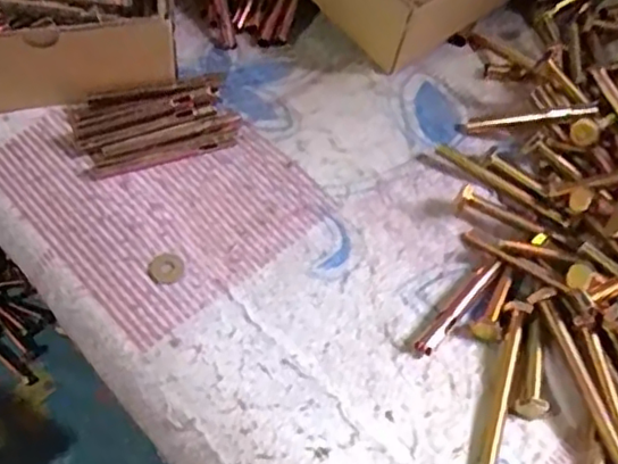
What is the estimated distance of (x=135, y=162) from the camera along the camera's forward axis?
0.465 meters

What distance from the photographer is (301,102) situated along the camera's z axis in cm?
52.8

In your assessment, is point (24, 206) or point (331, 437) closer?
point (331, 437)

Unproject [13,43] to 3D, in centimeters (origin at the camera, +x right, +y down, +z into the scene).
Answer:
(-20.3, -12.8, 45.0)

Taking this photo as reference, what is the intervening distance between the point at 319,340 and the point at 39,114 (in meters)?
0.269

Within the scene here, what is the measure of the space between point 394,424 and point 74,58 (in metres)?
0.323

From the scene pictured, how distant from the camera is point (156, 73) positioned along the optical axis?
1.605 feet

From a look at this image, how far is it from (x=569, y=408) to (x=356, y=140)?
22.8cm

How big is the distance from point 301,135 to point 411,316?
0.160m

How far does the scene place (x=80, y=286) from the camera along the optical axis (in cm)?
41.7

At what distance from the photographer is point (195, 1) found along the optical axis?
57.5cm

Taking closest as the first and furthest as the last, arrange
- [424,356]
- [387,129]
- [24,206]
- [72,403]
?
[424,356]
[24,206]
[387,129]
[72,403]

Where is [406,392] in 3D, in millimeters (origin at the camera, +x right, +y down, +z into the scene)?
(55, 95, 399)

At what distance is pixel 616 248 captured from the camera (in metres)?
0.431

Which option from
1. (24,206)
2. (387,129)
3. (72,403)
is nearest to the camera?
(24,206)

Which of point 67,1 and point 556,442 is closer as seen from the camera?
point 556,442

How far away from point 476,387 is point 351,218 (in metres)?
0.137

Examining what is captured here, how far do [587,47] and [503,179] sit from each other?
17.3 cm

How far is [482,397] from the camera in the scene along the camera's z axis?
0.401 metres

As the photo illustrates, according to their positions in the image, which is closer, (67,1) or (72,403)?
(67,1)

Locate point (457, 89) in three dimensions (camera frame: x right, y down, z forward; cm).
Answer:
(11.2, -10.9, 55.3)

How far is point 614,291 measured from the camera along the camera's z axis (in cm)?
40.1

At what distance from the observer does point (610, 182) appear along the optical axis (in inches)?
17.58
